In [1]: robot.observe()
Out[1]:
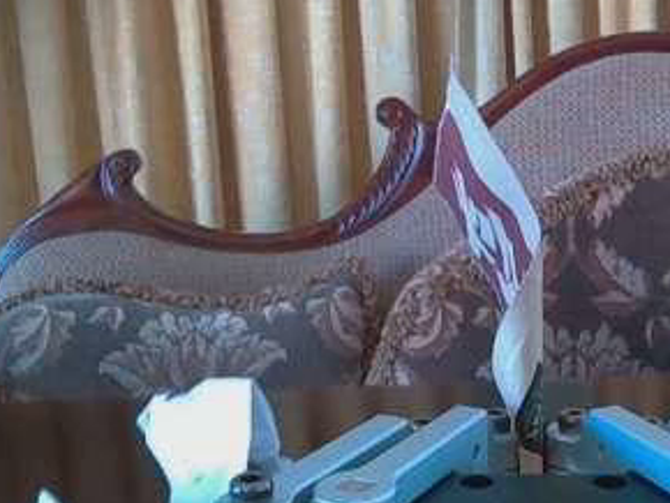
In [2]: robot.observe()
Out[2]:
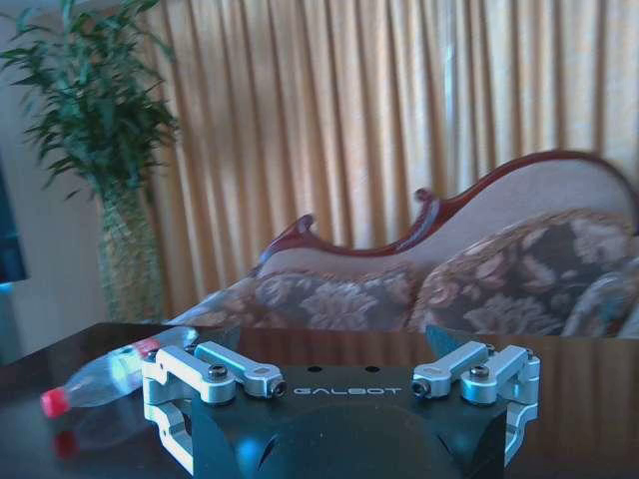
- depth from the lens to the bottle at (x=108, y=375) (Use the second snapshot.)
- Its depth is about 0.52 metres.
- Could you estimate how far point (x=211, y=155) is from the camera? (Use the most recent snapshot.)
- Its depth is about 2.65 metres.
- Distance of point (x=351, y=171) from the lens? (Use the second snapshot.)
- It's about 2.37 metres away.
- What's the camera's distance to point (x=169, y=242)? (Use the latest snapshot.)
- That's 2.87 metres.
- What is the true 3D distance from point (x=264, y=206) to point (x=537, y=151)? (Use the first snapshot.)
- Best guess: 0.91 metres.
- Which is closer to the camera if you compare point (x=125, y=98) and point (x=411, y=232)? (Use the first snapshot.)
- Pretty sure it's point (x=411, y=232).
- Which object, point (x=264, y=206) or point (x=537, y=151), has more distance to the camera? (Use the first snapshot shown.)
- Point (x=264, y=206) is the more distant one.
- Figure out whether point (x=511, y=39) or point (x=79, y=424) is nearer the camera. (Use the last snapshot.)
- Should be point (x=79, y=424).
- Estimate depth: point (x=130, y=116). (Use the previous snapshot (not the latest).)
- Around 2.46 metres.
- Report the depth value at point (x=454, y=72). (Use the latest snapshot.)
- 2.10 metres or so.
